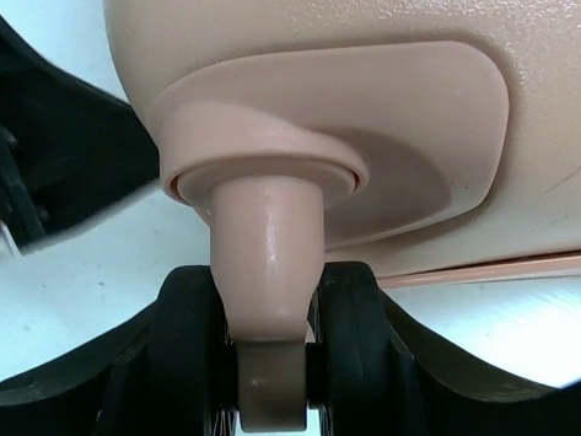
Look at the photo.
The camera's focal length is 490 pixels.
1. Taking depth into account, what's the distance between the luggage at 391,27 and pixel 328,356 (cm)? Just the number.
6.1
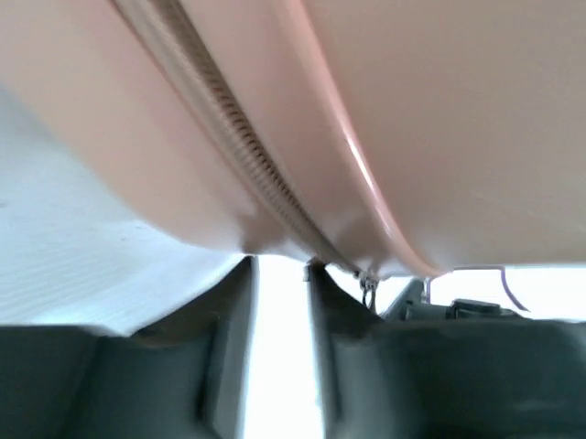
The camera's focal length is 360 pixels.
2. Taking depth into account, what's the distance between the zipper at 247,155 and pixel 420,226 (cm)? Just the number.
4.6
